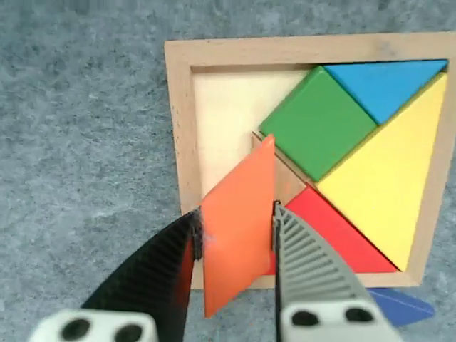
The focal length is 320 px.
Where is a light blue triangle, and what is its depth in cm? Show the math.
Location: (382, 85)
Opposite edges: (385, 62), (388, 119)
Apparent size = sqrt((388 - 385)^2 + (119 - 62)^2) = 57 px
Physical size ≈ 2.3 cm
Distance = focal length * physical size / apparent size = 320 * 2.3 / 57 = 12.9 cm
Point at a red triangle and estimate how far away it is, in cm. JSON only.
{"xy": [360, 254], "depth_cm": 15.7}
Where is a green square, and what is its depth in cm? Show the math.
Location: (317, 125)
Opposite edges: (287, 155), (349, 94)
Apparent size = sqrt((349 - 287)^2 + (155 - 94)^2) = 87 px
Physical size ≈ 3.5 cm
Distance = focal length * physical size / apparent size = 320 * 3.5 / 87 = 12.9 cm
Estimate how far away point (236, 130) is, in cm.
14.3
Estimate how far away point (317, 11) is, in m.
0.128
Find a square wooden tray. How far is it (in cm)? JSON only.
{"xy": [226, 83], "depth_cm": 13.6}
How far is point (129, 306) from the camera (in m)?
0.081
